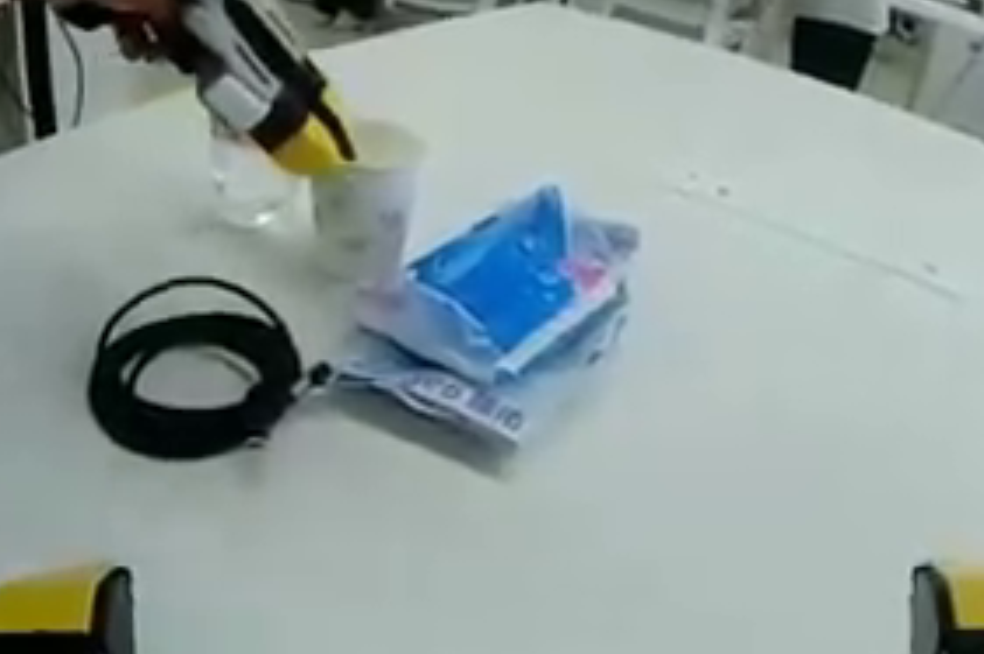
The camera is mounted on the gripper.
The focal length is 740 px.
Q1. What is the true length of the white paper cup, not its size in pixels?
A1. 96 mm

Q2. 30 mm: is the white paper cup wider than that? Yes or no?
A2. yes

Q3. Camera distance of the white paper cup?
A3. 419 mm

